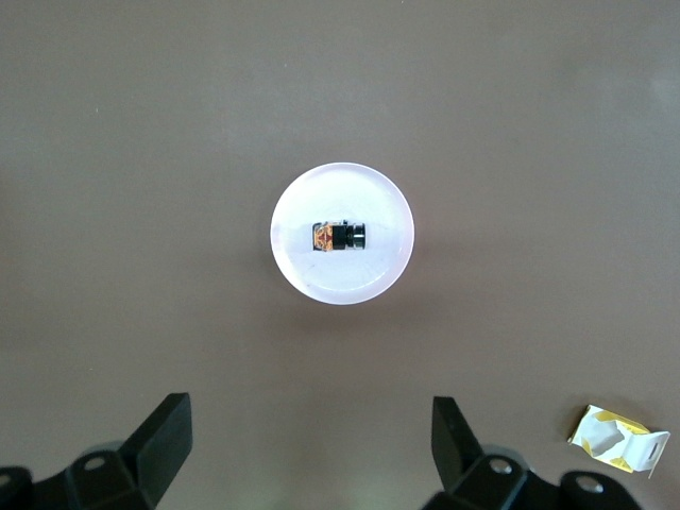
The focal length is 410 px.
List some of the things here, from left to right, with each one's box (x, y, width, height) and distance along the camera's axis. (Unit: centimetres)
1. white round plate: [270, 163, 144, 142]; 53.4 cm
2. white yellow cardboard box: [568, 405, 101, 68]; 60.4 cm

